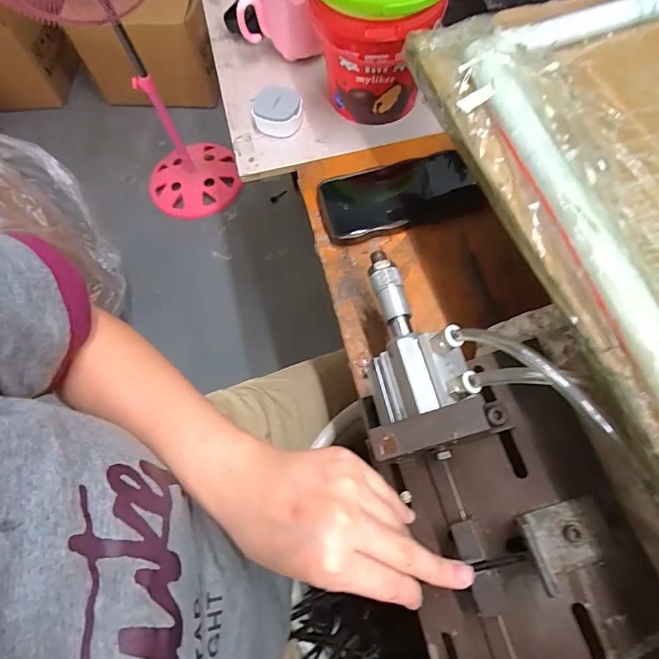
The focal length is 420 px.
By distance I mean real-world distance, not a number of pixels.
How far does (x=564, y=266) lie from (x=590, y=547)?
175mm

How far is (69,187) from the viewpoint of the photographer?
3.228ft

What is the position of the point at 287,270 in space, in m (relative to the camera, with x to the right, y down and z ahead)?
(-0.125, -0.187, 1.287)

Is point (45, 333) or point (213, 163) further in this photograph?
point (213, 163)

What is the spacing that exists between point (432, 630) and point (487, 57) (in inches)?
15.67

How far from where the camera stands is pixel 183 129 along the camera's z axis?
1593mm

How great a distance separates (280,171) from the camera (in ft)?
1.560

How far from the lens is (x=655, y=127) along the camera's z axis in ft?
0.895

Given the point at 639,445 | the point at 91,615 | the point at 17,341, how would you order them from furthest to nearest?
the point at 17,341 → the point at 639,445 → the point at 91,615

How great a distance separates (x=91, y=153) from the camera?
1.463 meters

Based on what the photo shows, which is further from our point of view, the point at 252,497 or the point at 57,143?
the point at 57,143

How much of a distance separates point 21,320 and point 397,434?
8.82 inches

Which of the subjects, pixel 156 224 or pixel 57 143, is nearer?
pixel 156 224

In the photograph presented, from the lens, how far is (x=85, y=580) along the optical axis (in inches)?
7.38

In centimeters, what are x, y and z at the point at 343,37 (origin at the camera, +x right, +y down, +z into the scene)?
(1.4, -28.5, 38.8)

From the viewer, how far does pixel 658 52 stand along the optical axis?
300 millimetres

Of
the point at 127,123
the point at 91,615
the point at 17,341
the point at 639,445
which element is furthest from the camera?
the point at 127,123

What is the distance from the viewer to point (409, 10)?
1.161 feet

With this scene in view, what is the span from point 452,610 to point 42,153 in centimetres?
115.5

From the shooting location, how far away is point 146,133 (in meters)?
1.443

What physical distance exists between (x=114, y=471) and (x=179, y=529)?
53 millimetres

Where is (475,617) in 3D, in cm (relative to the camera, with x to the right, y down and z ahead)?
(9.5, 18.5, 28.3)

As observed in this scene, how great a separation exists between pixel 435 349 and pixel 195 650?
0.214 m
